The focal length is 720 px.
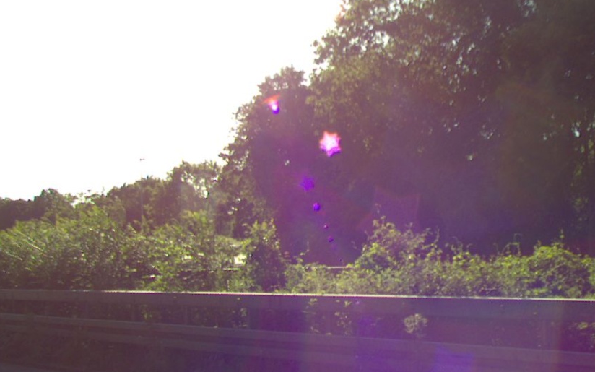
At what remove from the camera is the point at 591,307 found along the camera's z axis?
5.77 metres

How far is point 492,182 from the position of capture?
31.2m

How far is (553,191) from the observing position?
101 ft

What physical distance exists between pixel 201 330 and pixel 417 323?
3068mm

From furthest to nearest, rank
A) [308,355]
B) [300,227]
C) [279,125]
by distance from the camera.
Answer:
[279,125] > [300,227] > [308,355]

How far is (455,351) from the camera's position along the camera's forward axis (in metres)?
6.41

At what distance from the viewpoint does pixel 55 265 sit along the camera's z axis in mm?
12732

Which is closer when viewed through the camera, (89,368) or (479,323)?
(479,323)

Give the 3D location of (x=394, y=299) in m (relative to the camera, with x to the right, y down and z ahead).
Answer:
(1.00, 1.13, 7.31)

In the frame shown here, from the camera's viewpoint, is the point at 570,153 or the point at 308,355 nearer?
the point at 308,355

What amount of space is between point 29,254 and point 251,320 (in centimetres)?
634

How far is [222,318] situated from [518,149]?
2076 cm

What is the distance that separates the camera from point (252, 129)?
56.5 metres

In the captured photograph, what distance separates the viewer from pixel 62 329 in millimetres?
11541

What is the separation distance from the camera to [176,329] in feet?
30.7

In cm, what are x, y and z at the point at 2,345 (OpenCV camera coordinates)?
(-504, 267, 1243)

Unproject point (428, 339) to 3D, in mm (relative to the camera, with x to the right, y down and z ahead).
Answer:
(1314, 1497, 7050)

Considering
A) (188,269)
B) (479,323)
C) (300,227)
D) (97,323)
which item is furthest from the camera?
(300,227)

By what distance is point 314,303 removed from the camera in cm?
801

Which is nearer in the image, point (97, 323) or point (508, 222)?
point (97, 323)

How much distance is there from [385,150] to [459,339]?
2758cm

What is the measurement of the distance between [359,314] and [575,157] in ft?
72.6

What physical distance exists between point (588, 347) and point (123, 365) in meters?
6.72
